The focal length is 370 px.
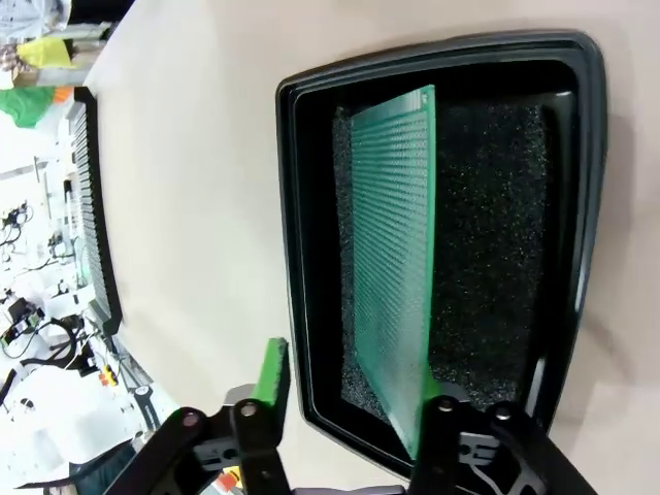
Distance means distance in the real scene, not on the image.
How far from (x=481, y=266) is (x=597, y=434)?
0.308 feet

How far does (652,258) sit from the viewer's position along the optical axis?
0.095m

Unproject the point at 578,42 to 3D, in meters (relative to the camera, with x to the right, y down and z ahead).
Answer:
(0.069, -0.060, 0.076)

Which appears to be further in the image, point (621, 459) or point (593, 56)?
point (621, 459)

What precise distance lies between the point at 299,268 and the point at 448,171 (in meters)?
0.085

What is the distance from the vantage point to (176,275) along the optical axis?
15.03 inches

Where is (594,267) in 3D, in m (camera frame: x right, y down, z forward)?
(0.096, 0.005, 0.112)

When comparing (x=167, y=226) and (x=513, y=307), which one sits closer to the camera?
(x=513, y=307)

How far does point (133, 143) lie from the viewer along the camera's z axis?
0.415 meters

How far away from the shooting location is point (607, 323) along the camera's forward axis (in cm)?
11.1

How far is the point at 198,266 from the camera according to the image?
0.334 metres

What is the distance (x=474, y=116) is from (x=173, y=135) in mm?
292

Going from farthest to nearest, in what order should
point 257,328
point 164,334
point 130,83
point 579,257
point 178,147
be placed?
1. point 164,334
2. point 130,83
3. point 178,147
4. point 257,328
5. point 579,257

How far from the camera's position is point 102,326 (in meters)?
0.628

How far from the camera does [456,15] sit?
0.406 ft

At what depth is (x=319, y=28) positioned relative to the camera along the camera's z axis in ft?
0.573

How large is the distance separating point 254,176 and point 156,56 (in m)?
0.229

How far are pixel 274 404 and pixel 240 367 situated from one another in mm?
231

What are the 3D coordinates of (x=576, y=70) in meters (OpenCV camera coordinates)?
(0.071, -0.053, 0.081)

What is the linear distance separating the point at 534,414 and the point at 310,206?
0.135 m

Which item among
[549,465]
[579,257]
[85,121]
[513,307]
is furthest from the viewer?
[85,121]

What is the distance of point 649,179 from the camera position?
91mm

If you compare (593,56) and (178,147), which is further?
(178,147)
